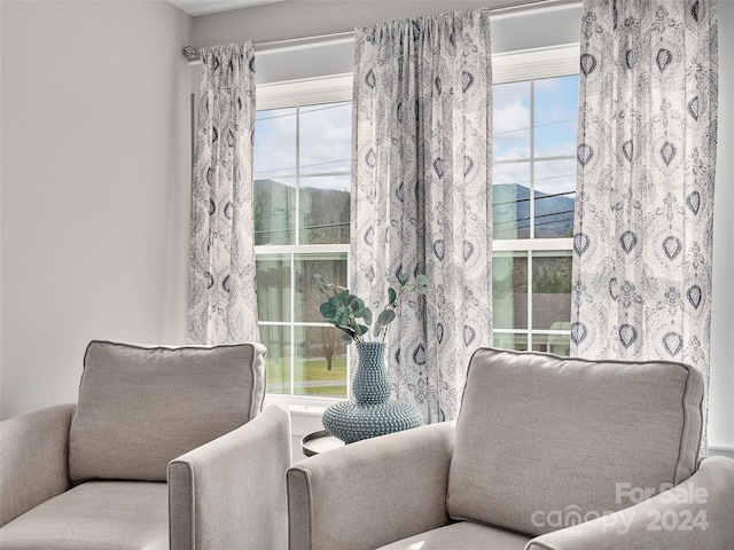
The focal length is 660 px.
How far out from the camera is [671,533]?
1.42 m

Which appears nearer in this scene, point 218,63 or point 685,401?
point 685,401

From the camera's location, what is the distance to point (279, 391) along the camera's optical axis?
3389 millimetres

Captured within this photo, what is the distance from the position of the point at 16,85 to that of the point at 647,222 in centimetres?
243

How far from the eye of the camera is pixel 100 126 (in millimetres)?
2906

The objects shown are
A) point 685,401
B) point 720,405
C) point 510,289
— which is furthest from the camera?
point 510,289

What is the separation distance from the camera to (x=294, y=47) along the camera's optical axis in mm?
3209

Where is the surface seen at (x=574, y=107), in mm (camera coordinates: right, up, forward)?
(885, 718, 2840)

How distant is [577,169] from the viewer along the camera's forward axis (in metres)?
2.60

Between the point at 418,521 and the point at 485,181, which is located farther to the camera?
the point at 485,181

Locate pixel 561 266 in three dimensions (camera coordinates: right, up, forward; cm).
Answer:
(83, 4, 285)

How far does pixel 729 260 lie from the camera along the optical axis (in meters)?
2.46

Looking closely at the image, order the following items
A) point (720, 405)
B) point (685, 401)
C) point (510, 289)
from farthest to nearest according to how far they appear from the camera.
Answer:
point (510, 289)
point (720, 405)
point (685, 401)

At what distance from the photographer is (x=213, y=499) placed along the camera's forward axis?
6.01 feet

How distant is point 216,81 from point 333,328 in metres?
1.35

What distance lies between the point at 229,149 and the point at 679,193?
201cm

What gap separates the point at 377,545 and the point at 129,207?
1.99 meters

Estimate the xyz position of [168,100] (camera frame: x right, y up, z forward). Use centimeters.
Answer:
(-99, 87, 331)

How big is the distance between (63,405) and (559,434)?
5.83 feet

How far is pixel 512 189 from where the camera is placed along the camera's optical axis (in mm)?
2943

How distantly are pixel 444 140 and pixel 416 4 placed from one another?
663 millimetres

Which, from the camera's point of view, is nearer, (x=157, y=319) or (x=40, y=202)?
(x=40, y=202)

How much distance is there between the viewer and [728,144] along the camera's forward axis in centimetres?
246
